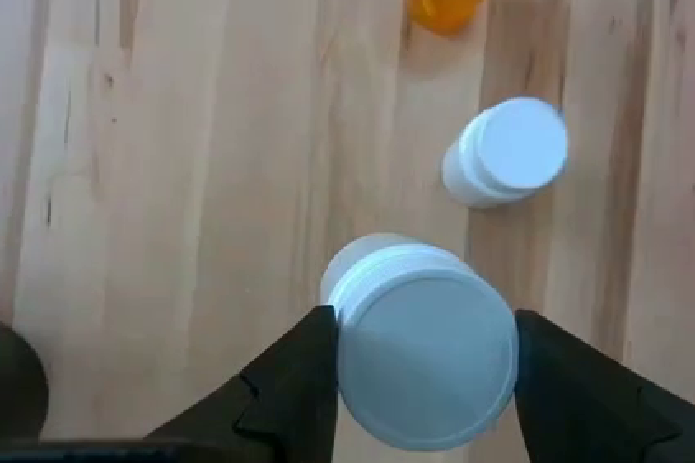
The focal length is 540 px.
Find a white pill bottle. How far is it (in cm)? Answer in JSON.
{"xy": [419, 350], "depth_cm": 9.8}
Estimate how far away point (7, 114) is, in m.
0.27
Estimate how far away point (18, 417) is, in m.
0.23
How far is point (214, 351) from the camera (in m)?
0.27
